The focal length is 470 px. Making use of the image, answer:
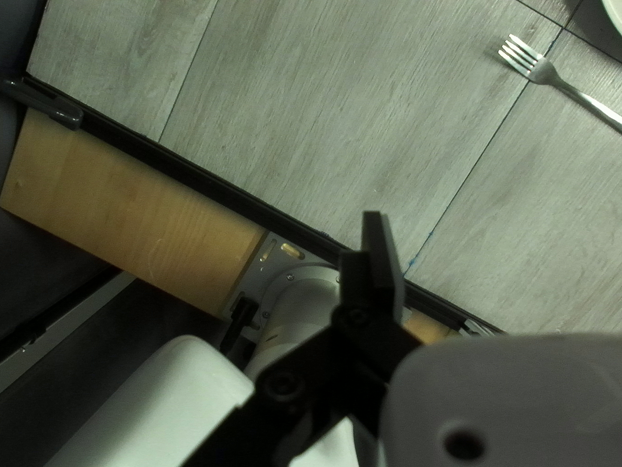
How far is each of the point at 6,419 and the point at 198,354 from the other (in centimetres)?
42.8

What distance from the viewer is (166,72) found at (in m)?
0.490

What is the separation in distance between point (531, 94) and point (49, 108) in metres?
0.486

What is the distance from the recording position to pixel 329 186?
50.5 cm

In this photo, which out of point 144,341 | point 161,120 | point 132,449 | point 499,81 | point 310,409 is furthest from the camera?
point 144,341

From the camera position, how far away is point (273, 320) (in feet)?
1.383

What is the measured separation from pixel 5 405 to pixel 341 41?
562 millimetres

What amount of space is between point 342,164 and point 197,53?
18.7 centimetres

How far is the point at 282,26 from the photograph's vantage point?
0.465m

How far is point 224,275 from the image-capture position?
1.801 ft

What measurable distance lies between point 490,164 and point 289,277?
0.807ft

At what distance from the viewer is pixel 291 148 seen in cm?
49.8

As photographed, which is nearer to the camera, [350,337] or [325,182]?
[350,337]

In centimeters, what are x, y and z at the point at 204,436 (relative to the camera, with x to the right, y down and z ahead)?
(-5.7, 10.9, 25.4)

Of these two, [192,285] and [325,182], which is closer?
[325,182]

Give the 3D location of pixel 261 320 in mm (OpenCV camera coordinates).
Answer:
(-58, 103, 553)

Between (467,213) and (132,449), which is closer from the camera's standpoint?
(132,449)

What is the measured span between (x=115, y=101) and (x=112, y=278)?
1.409 feet

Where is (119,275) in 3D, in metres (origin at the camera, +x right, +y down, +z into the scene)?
(-0.347, 0.076, 0.860)

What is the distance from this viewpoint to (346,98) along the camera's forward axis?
477mm

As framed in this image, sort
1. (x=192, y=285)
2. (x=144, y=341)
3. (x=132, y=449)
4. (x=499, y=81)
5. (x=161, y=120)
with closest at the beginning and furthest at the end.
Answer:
(x=132, y=449)
(x=499, y=81)
(x=161, y=120)
(x=192, y=285)
(x=144, y=341)

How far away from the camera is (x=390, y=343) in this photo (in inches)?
3.85

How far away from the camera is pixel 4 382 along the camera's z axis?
579 millimetres
